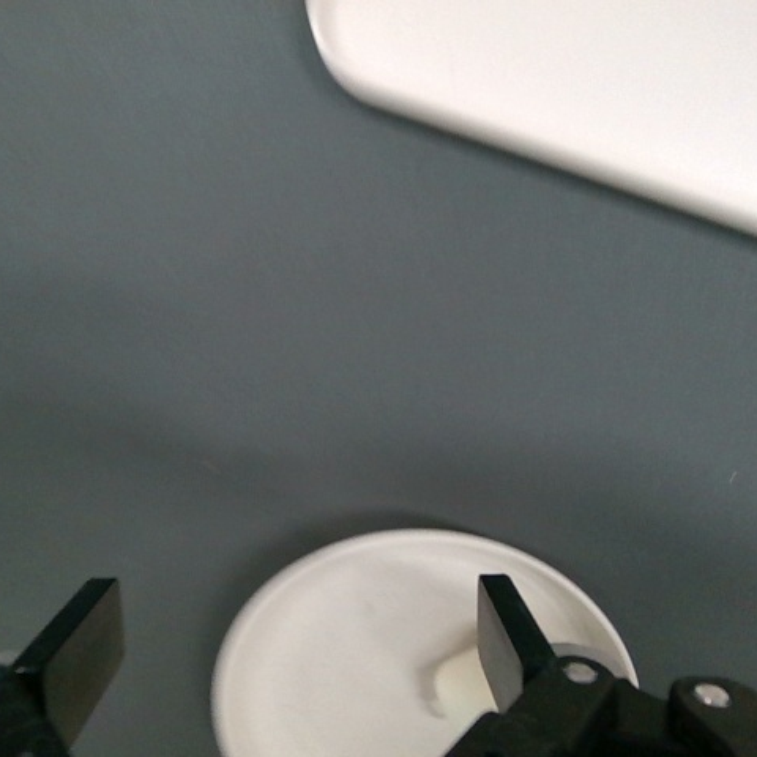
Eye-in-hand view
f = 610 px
Operator check: the small white bun @ (458, 688) left or right of TCP?
1) left 2) right
2
Q: fingertip offset to the plate @ (369, 647) in gripper frame?
1) right by 2.4 cm; up by 7.9 cm; forward by 13.1 cm 2) right by 2.4 cm; down by 7.9 cm; forward by 13.1 cm 3) left by 2.4 cm; down by 7.9 cm; forward by 13.1 cm 4) left by 2.4 cm; up by 7.9 cm; forward by 13.1 cm
2
In gripper-forward terms, how far away is the small white bun @ (458, 688) from the tips?
1) 6.6 cm 2) 3.5 cm 3) 12.5 cm 4) 1.8 cm
3
What vertical offset, in the gripper frame, lies between the small white bun @ (458, 688) and the gripper's approach axis?
1) down by 9.8 cm 2) up by 9.8 cm
1
